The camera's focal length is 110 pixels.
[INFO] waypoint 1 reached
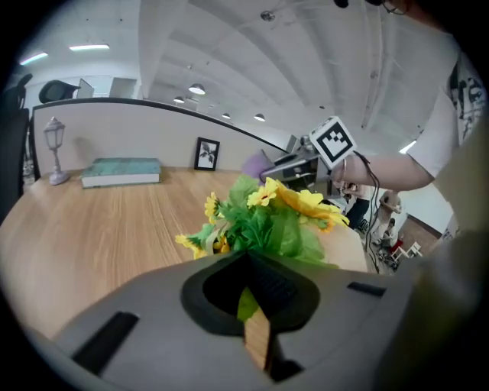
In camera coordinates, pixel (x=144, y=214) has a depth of 20 cm.
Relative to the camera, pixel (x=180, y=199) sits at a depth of 29 cm.
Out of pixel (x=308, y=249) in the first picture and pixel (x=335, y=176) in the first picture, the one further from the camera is pixel (x=335, y=176) in the first picture.
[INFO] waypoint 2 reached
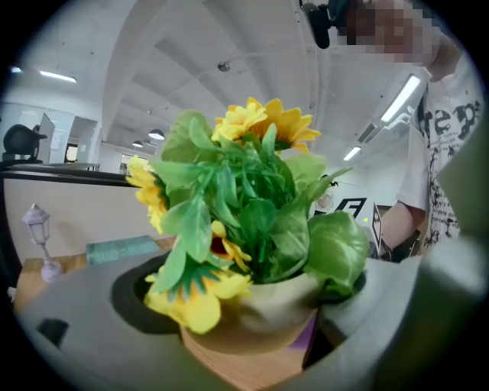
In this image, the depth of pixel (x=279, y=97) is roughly 241 cm.
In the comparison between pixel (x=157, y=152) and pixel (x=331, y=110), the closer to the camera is pixel (x=331, y=110).
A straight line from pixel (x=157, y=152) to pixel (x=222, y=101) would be 444 cm long.
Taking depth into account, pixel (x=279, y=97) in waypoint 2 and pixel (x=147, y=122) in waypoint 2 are 498 cm apart.
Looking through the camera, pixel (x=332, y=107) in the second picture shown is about 202 cm away.
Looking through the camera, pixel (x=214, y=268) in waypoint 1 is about 7 cm away.
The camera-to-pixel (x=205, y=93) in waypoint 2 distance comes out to 258 cm.
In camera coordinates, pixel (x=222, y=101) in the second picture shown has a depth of 298 cm.
